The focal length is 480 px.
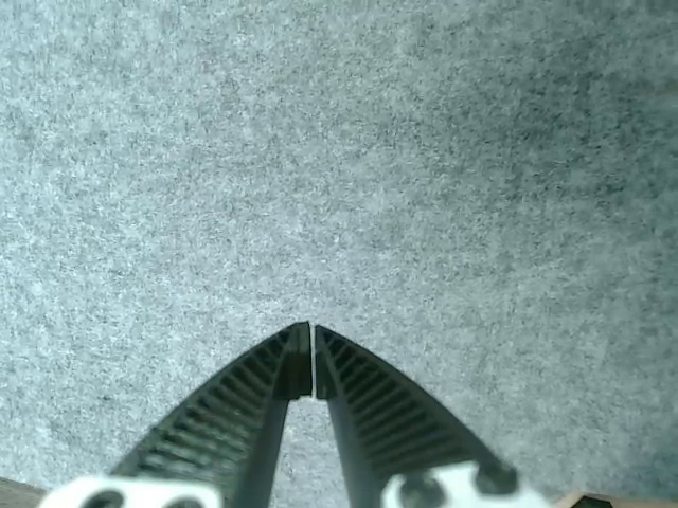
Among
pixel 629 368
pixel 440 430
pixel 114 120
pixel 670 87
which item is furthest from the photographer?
pixel 114 120

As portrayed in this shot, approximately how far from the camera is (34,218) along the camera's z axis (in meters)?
0.286

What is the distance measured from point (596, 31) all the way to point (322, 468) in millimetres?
262

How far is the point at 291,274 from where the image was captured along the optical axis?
0.260 meters

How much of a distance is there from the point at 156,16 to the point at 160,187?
0.292 feet

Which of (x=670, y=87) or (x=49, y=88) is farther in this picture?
(x=49, y=88)

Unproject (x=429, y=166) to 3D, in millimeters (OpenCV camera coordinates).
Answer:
(46, -44, 236)

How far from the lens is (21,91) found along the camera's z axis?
0.275 m

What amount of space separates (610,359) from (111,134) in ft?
0.938

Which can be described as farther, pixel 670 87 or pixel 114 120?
pixel 114 120

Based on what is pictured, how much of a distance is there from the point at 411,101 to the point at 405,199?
0.048 m

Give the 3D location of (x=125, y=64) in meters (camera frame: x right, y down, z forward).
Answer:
(-0.114, -0.103, 0.259)

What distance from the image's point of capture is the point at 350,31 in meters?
0.233

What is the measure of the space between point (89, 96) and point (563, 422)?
1.002 ft

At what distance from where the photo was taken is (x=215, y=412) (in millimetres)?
97

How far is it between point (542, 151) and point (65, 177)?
259 mm

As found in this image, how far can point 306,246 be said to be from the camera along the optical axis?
25.5 centimetres

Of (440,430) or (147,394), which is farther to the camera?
(147,394)

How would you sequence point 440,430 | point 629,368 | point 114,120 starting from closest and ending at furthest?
point 440,430
point 629,368
point 114,120

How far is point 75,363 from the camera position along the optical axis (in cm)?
29.7

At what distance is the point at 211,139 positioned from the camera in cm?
25.6

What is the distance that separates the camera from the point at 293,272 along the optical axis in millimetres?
260

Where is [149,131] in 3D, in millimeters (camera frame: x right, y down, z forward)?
(-102, -67, 263)
